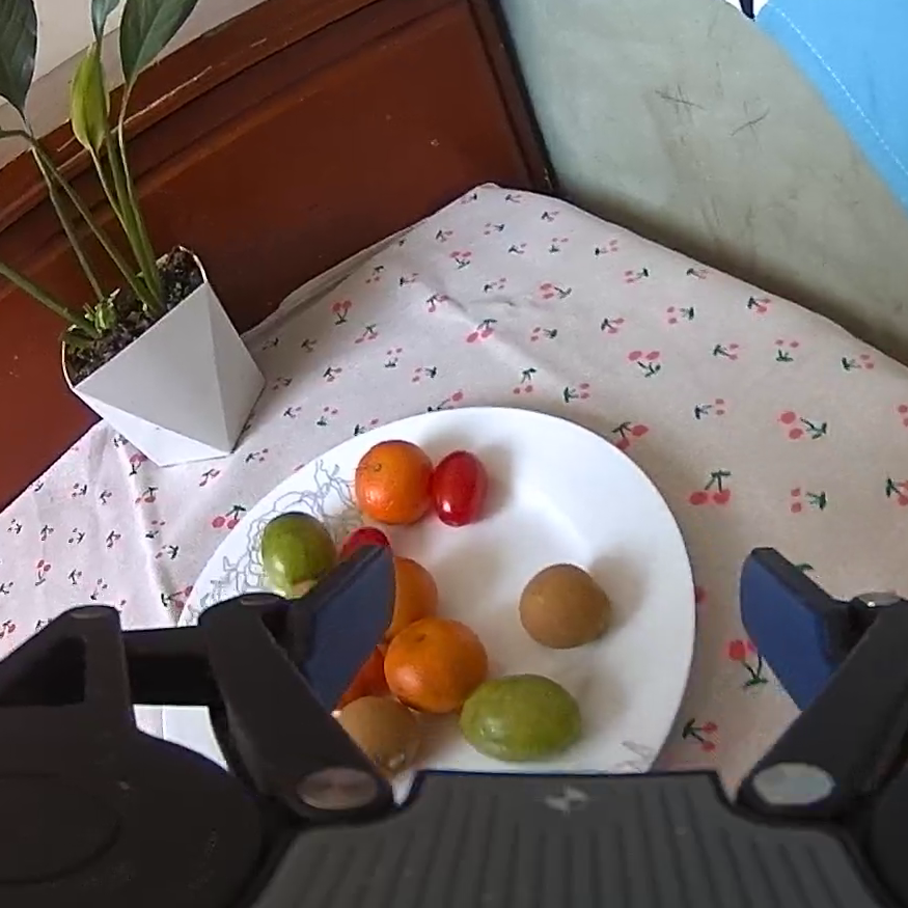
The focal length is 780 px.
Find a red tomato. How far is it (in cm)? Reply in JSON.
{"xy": [457, 479], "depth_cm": 28.7}
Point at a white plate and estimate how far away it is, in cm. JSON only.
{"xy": [566, 498], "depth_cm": 28.1}
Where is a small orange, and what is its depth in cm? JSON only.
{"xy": [433, 662], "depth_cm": 22.4}
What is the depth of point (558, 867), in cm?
4.8
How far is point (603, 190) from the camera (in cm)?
49.6
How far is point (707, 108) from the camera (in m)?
0.360
